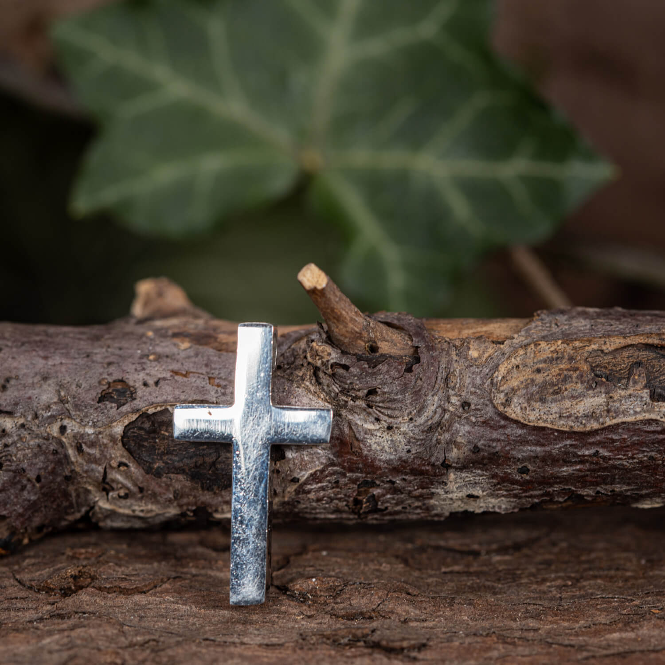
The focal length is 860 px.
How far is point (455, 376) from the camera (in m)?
0.080
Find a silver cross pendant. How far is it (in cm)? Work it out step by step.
Location: (252, 453)
Edges: (247, 604), (255, 323)
Span in the image = sqrt((255 - 247)^2 + (604 - 323)^2) = 281 px
True span ≈ 2.6 cm
Depth = focal length * true span / span in the image = 860 * 2.6 / 281 = 8.0 cm
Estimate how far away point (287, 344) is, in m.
0.084
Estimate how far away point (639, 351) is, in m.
0.079
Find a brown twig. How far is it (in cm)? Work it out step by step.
Location: (351, 319)
Edges: (298, 275), (411, 355)
Span in the image = sqrt((411 - 298)^2 + (355 - 275)^2) = 138 px
True span ≈ 1.2 cm
Depth = focal length * true span / span in the image = 860 * 1.2 / 138 = 7.5 cm
